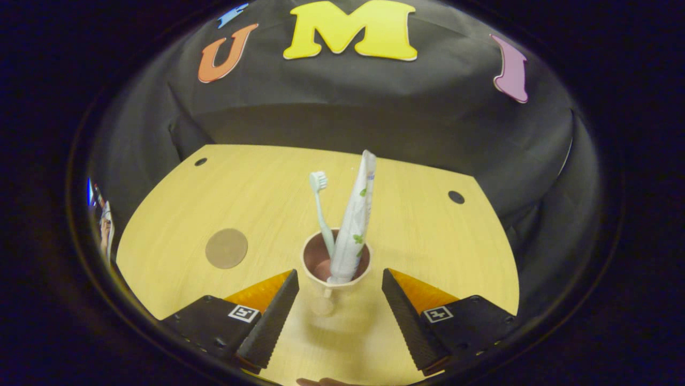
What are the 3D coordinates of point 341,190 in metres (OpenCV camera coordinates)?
(-0.006, -0.019, 0.389)

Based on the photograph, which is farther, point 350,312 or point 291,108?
point 291,108

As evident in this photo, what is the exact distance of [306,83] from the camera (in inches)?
13.60

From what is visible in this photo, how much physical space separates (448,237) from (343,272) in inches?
10.19

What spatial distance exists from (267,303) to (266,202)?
0.295 metres

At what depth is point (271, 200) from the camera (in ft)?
1.142

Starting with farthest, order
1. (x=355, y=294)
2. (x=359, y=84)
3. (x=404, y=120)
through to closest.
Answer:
(x=404, y=120)
(x=359, y=84)
(x=355, y=294)

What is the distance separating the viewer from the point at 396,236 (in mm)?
302

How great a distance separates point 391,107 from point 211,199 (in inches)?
20.64

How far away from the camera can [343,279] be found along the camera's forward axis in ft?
0.533

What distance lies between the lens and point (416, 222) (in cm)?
33.0

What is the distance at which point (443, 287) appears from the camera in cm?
21.9

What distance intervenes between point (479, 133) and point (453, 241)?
0.356 m

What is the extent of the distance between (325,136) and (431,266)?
18.22 inches

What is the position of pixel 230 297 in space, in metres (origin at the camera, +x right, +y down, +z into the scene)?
(-0.075, 0.075, 0.075)

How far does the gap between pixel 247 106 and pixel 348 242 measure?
547mm

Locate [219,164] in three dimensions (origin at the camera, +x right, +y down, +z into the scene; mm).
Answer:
(-414, -126, 446)

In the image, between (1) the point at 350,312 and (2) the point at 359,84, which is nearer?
(1) the point at 350,312

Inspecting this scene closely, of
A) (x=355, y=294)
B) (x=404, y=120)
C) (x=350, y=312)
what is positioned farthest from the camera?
(x=404, y=120)

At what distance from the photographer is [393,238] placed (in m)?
0.298

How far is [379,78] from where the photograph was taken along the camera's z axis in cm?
30.9

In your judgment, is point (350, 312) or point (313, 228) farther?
point (313, 228)

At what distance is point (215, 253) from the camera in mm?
232
